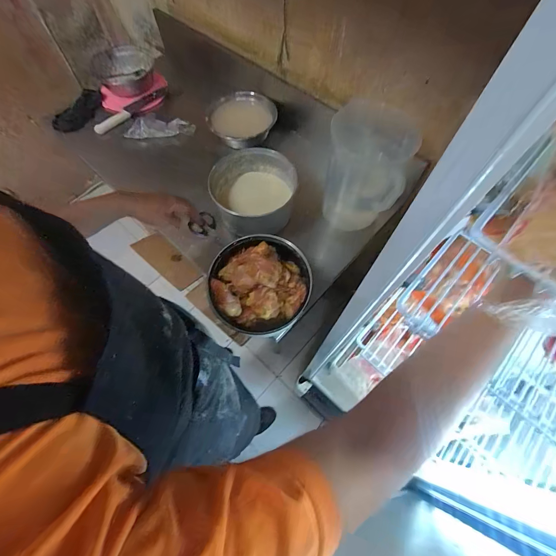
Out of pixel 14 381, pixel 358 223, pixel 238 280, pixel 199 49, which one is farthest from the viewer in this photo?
pixel 199 49

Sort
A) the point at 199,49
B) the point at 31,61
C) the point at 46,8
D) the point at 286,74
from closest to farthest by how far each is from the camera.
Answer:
the point at 286,74 < the point at 199,49 < the point at 46,8 < the point at 31,61

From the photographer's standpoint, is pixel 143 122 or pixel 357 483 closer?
pixel 357 483

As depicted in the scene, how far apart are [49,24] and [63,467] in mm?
2050

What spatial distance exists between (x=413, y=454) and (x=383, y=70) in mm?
803

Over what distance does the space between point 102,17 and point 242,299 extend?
1.628 m

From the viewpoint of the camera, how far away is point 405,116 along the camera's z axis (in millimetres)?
740

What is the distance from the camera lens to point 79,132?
3.403ft

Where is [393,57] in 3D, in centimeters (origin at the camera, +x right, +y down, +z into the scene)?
(26.7, -50.7, 65.7)

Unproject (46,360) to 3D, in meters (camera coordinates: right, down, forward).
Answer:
(-0.148, 0.053, 0.183)

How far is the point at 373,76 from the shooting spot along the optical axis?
71.7cm

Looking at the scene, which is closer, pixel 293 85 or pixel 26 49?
pixel 293 85

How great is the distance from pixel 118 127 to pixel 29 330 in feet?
3.673

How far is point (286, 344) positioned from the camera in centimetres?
155.5

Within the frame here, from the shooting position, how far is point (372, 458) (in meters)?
0.255

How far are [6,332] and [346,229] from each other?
764mm

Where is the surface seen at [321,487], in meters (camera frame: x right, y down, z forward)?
(0.032, 0.153, 0.208)

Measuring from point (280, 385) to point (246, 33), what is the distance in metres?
1.454

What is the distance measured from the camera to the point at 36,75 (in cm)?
148.4

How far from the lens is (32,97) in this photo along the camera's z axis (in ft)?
4.949

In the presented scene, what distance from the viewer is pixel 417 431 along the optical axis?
0.256 m

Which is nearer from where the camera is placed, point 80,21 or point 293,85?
point 293,85

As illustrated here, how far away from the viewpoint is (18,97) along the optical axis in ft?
4.887
